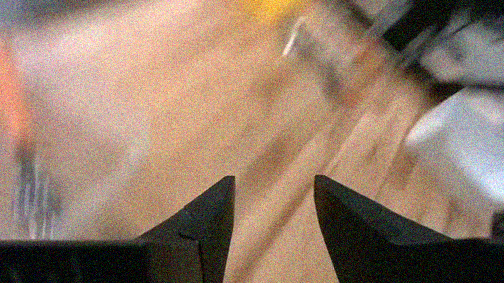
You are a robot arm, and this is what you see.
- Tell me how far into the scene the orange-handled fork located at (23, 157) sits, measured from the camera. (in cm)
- 24.8 centimeters
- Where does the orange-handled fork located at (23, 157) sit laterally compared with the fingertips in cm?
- left by 23.7 centimeters
